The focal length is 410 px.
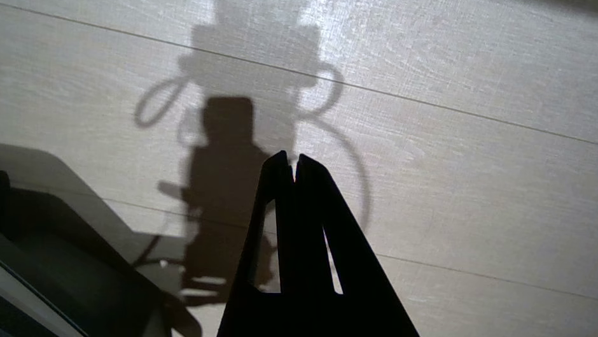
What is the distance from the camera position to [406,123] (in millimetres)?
472

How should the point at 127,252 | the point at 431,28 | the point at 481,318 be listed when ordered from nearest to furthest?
the point at 431,28 → the point at 127,252 → the point at 481,318

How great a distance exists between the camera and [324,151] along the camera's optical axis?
1.562ft

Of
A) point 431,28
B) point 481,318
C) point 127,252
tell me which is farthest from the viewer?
point 481,318

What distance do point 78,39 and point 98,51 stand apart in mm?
23

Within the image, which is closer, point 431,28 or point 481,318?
point 431,28

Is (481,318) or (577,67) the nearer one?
(577,67)

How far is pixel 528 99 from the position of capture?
472mm

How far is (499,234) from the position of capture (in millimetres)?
532

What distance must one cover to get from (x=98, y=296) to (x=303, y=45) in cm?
33.6

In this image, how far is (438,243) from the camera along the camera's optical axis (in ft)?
1.74

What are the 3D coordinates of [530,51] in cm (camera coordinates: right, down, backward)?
(24.1, -12.1, -45.4)

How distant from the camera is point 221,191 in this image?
48.4cm

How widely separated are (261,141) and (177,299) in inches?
9.65

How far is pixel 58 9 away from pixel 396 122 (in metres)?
0.38

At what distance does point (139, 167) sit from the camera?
0.47 meters

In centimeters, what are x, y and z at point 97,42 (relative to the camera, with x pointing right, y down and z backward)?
(-21.1, -13.2, -41.4)

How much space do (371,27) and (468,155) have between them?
186mm

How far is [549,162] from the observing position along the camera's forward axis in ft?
1.64

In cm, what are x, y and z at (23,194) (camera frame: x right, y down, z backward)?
(-33.3, 3.1, -46.5)

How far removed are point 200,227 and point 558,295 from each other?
483 mm

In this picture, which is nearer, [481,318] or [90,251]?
[90,251]

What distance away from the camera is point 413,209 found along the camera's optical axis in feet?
1.67
